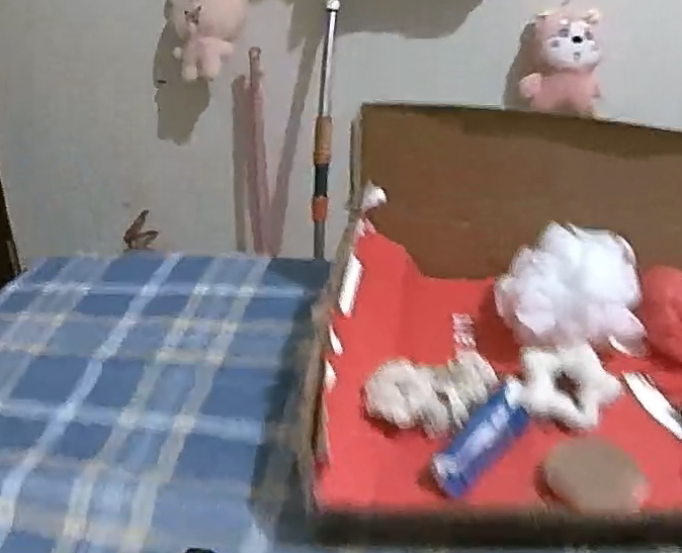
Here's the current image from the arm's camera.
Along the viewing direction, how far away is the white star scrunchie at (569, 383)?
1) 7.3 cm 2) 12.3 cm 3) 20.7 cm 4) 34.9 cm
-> 4
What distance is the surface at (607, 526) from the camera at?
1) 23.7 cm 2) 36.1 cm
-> 1
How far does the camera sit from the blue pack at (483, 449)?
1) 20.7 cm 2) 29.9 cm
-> 2
